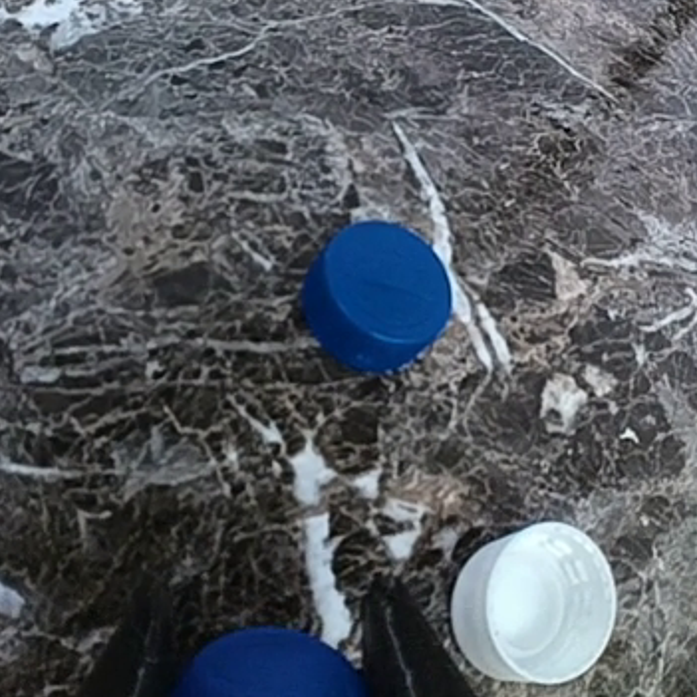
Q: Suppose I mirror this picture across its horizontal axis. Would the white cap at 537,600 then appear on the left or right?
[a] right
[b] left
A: [a]
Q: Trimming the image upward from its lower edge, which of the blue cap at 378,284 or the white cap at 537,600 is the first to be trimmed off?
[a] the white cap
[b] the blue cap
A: [a]
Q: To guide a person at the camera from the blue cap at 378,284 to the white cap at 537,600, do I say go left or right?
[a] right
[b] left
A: [a]
